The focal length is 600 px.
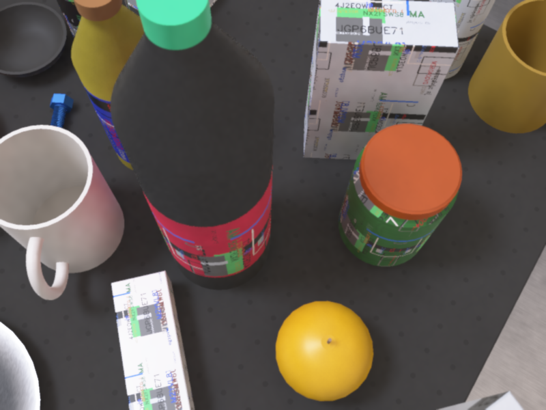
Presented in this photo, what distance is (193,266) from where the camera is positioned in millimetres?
464

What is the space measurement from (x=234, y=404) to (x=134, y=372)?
0.086 m

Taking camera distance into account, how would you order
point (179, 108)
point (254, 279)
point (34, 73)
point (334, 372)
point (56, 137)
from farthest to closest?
point (34, 73) → point (254, 279) → point (56, 137) → point (334, 372) → point (179, 108)

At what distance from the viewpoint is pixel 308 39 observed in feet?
2.041

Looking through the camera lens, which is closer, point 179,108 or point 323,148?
point 179,108

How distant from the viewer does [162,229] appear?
16.62 inches

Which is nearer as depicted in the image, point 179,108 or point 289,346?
point 179,108

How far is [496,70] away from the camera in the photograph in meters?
0.534

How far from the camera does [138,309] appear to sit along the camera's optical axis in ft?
1.556

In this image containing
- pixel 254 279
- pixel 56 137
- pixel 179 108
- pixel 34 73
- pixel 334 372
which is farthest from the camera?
pixel 34 73

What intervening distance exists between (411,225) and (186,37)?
0.242m

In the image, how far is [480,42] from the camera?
62.5 cm

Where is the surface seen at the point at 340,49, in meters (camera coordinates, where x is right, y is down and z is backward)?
(0.047, -0.108, -0.416)

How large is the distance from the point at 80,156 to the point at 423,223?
0.274 metres

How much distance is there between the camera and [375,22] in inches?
16.39

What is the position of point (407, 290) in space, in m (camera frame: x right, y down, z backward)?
(0.118, 0.074, -0.520)

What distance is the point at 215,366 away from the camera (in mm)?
493

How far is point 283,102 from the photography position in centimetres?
59.2

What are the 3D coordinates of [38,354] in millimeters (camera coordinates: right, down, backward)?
(-195, 124, -494)

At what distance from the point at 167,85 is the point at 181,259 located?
0.215m

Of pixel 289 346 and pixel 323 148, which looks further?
pixel 323 148

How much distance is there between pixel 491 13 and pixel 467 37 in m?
0.984

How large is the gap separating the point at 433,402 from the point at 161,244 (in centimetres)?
26.7
